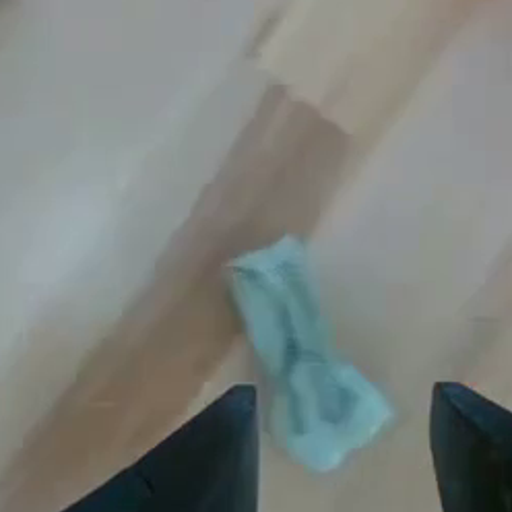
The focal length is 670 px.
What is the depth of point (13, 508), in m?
0.160
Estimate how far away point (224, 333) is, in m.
0.166
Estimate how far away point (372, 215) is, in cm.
17.1
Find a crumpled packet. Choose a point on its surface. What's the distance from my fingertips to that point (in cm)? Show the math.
Where the fingertips would meet: at (354, 415), depth ≈ 11.0 cm
Crumpled packet: at (306, 356), depth ≈ 16.6 cm
Ahead = object depth - fingertip depth = 16.6 - 11.0 = 5.6 cm
Right of the fingertips ≈ -0.7 cm
Down from the fingertips ≈ -0.5 cm
Straight-line distance = sqrt(ahead^2 + right^2 + down^2) = sqrt(5.6^2 + (-0.7)^2 + (-0.5)^2) = 5.7 cm
